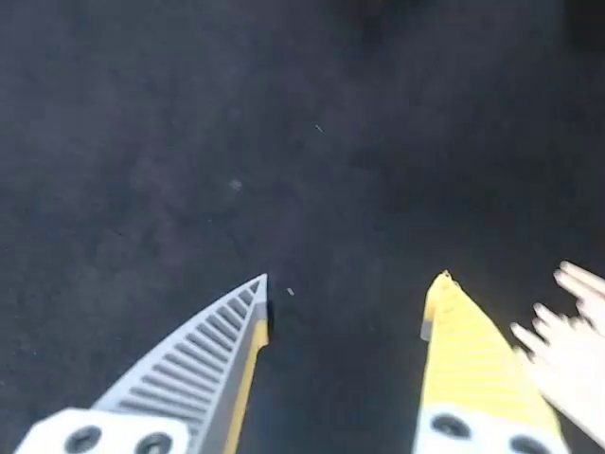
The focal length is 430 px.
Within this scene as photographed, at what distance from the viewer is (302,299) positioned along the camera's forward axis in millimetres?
212

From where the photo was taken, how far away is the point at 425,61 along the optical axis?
0.179 meters

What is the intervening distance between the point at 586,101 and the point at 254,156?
5.70 inches

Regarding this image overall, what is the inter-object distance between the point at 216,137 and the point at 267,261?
6.2cm

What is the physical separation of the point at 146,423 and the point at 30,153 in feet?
0.542

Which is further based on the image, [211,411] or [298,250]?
[298,250]

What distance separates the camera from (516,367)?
0.094 m

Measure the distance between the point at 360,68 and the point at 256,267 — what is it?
0.331 ft

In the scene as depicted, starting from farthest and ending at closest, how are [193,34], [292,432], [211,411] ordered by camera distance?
1. [292,432]
2. [193,34]
3. [211,411]

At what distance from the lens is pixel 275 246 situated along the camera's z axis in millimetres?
203

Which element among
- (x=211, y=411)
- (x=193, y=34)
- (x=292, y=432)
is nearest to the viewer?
(x=211, y=411)

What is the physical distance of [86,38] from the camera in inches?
6.94

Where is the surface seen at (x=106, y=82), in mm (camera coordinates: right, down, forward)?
(-84, -62, 182)

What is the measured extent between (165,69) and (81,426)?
5.78 inches

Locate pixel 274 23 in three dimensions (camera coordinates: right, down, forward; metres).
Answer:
(-0.011, -0.082, 0.173)

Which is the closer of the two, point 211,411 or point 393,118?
point 211,411

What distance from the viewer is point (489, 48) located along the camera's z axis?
178 mm

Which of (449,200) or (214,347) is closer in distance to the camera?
(214,347)

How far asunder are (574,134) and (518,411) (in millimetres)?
153

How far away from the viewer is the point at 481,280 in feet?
0.685

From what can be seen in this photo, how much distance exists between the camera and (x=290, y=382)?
22.5 cm

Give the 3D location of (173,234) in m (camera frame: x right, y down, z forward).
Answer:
(-0.060, 0.004, 0.201)

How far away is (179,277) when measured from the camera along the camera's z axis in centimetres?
20.7
